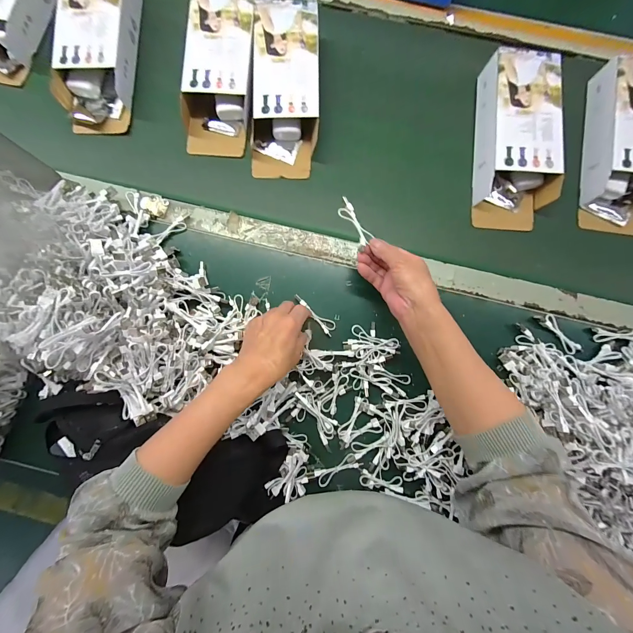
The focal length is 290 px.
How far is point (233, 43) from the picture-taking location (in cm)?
44.2

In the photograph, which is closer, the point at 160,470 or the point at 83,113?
the point at 160,470

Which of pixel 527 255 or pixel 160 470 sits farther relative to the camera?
pixel 527 255

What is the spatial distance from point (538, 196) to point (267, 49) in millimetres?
470

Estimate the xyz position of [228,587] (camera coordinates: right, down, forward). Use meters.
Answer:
(-0.071, 0.220, 0.238)

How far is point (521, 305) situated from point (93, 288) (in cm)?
60.8

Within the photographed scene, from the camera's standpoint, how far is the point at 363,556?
0.257 metres

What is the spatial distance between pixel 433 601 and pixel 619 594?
11.8cm

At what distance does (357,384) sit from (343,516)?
168 millimetres

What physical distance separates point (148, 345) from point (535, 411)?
52.2cm

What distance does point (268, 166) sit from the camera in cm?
47.7

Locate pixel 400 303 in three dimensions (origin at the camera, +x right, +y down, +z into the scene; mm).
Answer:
(101, -16, 349)

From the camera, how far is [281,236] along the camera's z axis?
462 millimetres

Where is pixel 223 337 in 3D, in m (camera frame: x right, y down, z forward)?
(-0.134, 0.030, 0.421)

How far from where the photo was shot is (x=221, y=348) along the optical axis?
1.386ft

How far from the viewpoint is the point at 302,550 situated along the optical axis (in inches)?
10.29

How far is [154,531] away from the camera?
286 millimetres

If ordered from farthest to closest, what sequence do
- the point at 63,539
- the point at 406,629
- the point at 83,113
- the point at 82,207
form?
the point at 83,113 → the point at 82,207 → the point at 63,539 → the point at 406,629

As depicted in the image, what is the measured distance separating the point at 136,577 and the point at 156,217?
443 mm

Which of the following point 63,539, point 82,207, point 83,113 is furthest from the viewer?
point 83,113

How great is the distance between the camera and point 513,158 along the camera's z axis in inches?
16.55

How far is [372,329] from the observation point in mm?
430
